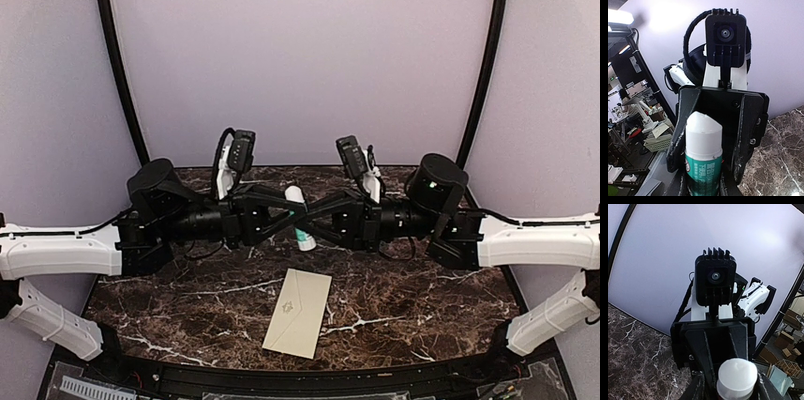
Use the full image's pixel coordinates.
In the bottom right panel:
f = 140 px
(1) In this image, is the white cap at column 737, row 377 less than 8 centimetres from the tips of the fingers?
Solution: yes
